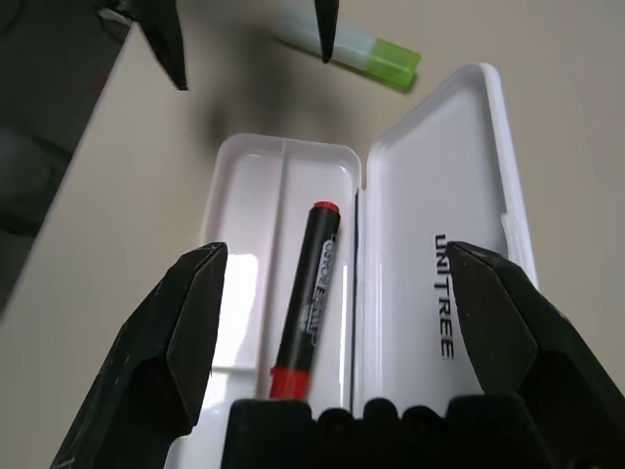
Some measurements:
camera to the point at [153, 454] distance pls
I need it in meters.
Somewhere near 0.077 meters.

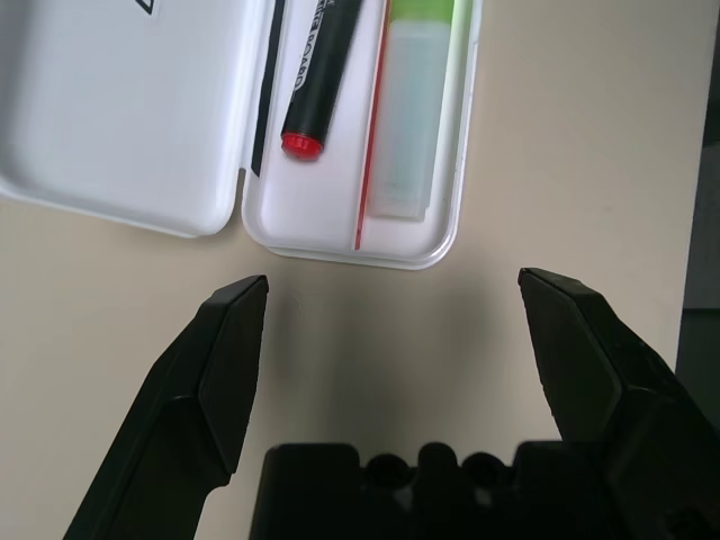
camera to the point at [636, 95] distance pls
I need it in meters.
Somewhere near 0.173 meters.

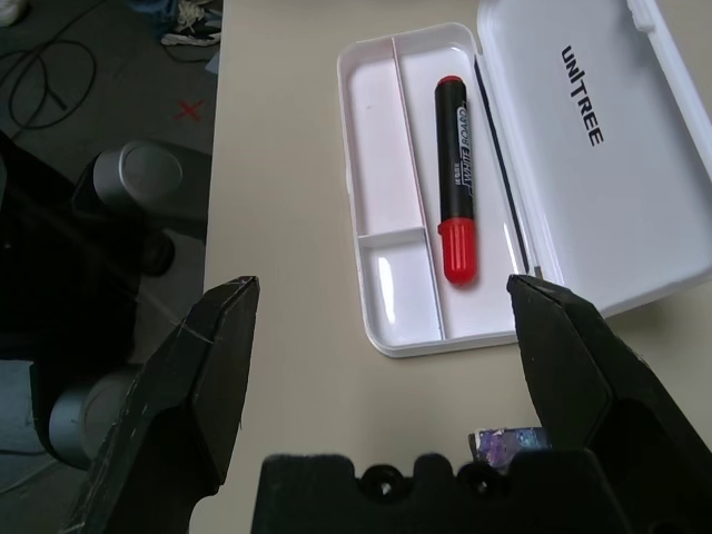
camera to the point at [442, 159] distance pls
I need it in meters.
Somewhere near 0.234 meters.

